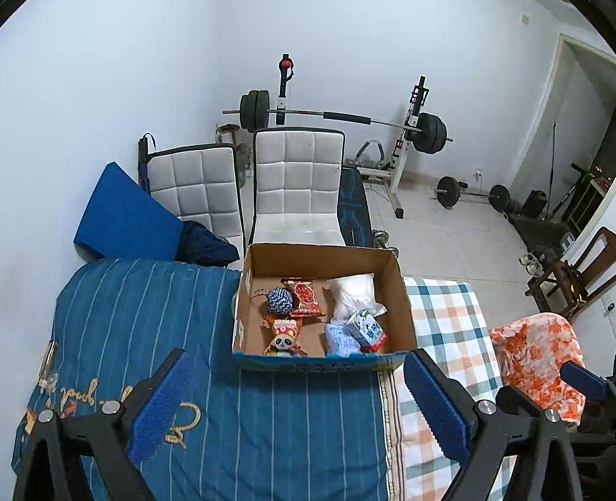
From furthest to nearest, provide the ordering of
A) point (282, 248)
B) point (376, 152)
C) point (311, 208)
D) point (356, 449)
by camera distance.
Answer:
point (376, 152) > point (311, 208) > point (282, 248) > point (356, 449)

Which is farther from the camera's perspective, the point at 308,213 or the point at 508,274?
the point at 508,274

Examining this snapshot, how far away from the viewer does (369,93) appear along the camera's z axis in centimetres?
180.9

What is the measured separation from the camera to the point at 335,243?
3.940ft

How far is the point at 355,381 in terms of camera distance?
49.9 cm

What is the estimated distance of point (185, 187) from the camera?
0.983 meters

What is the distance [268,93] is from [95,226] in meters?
1.516

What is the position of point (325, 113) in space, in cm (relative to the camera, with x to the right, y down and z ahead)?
(12.7, -97.4, 171.8)

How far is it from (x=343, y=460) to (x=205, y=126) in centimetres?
189.8

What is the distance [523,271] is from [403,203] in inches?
51.24

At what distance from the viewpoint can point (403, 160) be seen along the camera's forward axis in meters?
2.002

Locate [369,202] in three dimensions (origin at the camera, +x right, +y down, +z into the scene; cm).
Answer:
(50.3, -39.4, 212.9)

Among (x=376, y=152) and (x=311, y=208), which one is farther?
(x=376, y=152)

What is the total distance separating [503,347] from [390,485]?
24.03 inches

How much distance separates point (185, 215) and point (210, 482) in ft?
3.265

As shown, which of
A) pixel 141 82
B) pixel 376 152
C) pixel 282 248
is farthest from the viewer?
pixel 376 152

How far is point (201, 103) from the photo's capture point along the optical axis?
1421mm

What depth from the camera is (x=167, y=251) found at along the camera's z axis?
91.7 centimetres

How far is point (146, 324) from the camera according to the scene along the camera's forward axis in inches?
20.23

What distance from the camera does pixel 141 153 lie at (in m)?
0.849

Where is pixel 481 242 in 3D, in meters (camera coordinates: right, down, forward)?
(1.516, -0.096, 1.991)

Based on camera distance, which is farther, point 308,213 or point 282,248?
point 308,213

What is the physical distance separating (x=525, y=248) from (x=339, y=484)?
9.216 feet
